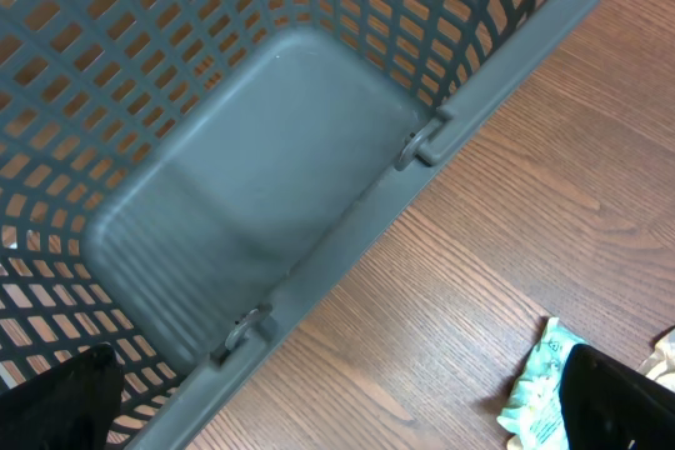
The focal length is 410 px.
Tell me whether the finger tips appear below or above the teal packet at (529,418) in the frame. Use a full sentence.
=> In the frame, the finger tips are above the teal packet at (529,418).
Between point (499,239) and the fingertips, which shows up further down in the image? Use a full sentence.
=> The fingertips are further down in the image.
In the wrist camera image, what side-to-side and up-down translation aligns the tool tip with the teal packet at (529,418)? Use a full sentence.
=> For a straight-on approach to the teal packet at (529,418), shift the end effector 17.7 cm right and 22.6 cm down.
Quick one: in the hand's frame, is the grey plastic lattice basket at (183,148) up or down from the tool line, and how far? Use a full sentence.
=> The up/down offset of the grey plastic lattice basket at (183,148) from the tool axis, in the gripper frame, is 4.8 cm down.
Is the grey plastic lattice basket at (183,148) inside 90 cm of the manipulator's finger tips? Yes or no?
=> Yes.
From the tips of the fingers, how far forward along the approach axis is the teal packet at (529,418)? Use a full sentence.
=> The forward offset of the teal packet at (529,418) from the gripper's fingertips along the gripper's axis is 16.6 cm.
